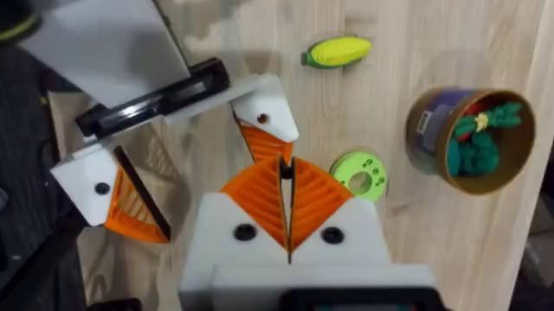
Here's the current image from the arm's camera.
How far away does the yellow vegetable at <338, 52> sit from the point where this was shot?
about 0.394 meters

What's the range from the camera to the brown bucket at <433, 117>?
about 0.421 meters

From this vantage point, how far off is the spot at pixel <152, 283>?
about 0.459 meters

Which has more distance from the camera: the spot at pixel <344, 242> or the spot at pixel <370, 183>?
the spot at pixel <370, 183>

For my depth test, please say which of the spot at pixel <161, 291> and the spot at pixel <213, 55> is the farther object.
the spot at pixel <161, 291>

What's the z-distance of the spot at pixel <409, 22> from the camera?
about 0.436 meters

